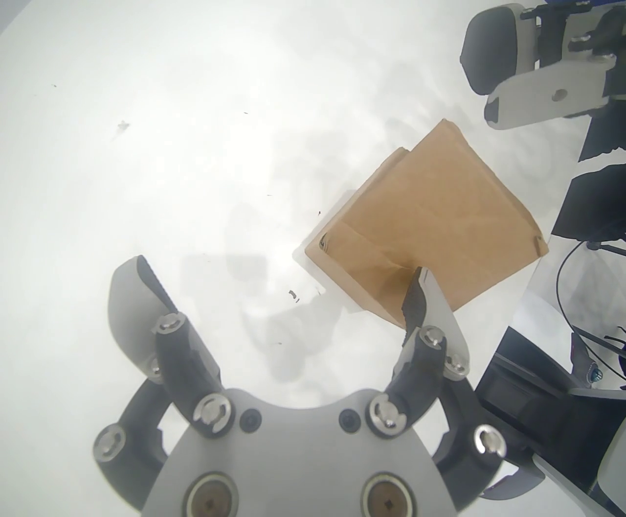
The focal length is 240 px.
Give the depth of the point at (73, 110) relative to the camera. 19.2 centimetres
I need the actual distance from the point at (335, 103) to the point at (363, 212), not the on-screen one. 16.0 centimetres
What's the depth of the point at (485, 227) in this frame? 10.9 centimetres
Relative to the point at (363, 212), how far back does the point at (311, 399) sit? 9.0 centimetres
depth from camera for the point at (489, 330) 23.2 centimetres
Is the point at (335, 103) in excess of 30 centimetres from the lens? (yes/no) no
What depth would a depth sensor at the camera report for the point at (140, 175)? 19.9 centimetres
